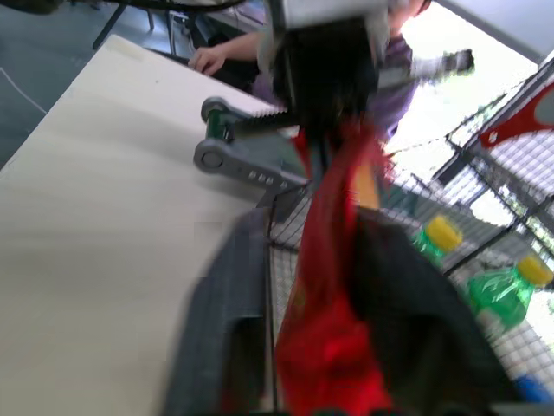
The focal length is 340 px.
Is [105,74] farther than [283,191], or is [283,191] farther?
[105,74]

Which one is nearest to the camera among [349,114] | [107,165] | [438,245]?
[349,114]

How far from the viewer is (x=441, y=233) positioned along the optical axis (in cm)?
28.8

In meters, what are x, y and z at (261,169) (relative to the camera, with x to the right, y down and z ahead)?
(-0.011, -0.040, 0.372)

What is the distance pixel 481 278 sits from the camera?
13.87 inches

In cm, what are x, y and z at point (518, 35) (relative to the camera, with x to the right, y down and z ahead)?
(67.9, -46.8, 93.3)

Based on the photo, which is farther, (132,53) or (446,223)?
(132,53)

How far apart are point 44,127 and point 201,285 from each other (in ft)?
1.253

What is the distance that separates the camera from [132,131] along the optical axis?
16.82 inches

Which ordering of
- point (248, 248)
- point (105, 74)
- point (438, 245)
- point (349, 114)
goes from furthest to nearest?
point (105, 74)
point (438, 245)
point (349, 114)
point (248, 248)

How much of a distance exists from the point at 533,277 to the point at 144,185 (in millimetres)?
407

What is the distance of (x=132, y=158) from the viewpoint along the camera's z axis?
392 millimetres

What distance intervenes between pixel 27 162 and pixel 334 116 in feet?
0.996

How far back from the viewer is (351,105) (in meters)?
0.152

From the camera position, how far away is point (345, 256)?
80mm

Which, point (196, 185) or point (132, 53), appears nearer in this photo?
point (196, 185)

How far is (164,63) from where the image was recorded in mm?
612

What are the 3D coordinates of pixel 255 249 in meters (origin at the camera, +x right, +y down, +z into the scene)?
(-0.003, 0.009, 0.073)

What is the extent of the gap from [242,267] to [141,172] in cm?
34.8

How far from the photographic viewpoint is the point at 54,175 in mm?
322

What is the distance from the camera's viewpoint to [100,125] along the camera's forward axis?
0.406 meters

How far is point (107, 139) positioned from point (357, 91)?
1.097ft

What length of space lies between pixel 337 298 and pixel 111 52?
606mm
